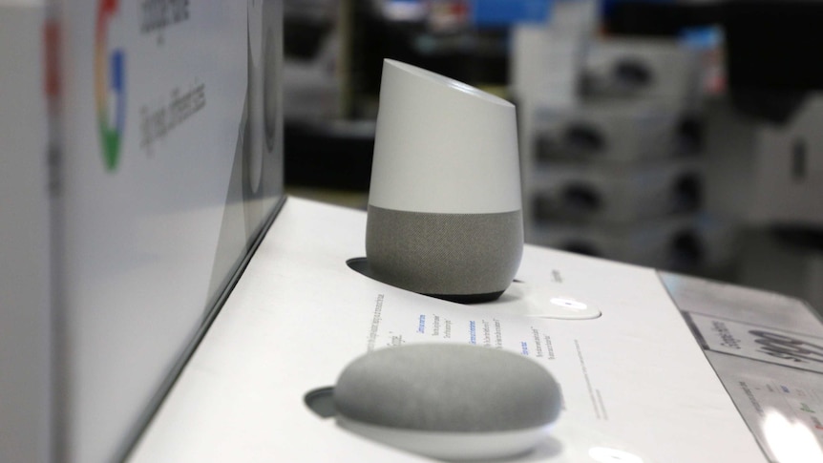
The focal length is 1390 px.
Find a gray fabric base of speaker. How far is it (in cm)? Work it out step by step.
Pixel: (446, 252)
Opposite edges: (366, 246), (520, 256)
Size in the image = √((520 - 366)² + (256 - 246)²) = 154 px
Physical size ≈ 9.2 cm
Distance = focal length · physical size / size in the image = 1390 · 9.2 / 154 = 83.0 cm
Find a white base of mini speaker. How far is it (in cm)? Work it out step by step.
Pixel: (452, 440)
Opposite edges: (337, 421), (541, 440)
Size in the image = √((541 - 337)² + (440 - 421)²) = 205 px
Physical size ≈ 9.3 cm
Distance = focal length · physical size / size in the image = 1390 · 9.3 / 205 = 63.1 cm
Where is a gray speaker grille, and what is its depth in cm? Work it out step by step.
Pixel: (447, 389)
Opposite edges: (336, 386), (559, 393)
Size in the image = √((559 - 336)² + (393 - 386)²) = 223 px
Physical size ≈ 10.2 cm
Distance = focal length · physical size / size in the image = 1390 · 10.2 / 223 = 63.6 cm
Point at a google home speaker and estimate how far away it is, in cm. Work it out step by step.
Pixel: (444, 187)
Opposite edges: (429, 71), (455, 300)
Size in the image = √((455 - 429)² + (300 - 71)²) = 230 px
Physical size ≈ 13.6 cm
Distance = focal length · physical size / size in the image = 1390 · 13.6 / 230 = 82.2 cm
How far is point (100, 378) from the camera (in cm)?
57.3
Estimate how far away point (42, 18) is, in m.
0.54
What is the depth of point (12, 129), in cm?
54.6
